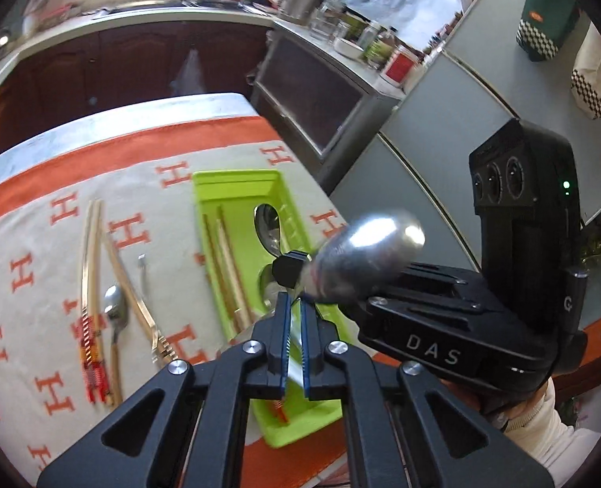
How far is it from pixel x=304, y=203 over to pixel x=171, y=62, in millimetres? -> 876 mm
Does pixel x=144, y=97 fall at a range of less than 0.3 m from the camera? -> nope
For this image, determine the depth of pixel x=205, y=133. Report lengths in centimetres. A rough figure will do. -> 35 cm
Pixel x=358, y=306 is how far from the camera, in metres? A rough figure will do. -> 0.10 m
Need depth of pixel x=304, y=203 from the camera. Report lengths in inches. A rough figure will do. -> 14 in
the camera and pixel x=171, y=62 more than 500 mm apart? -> yep
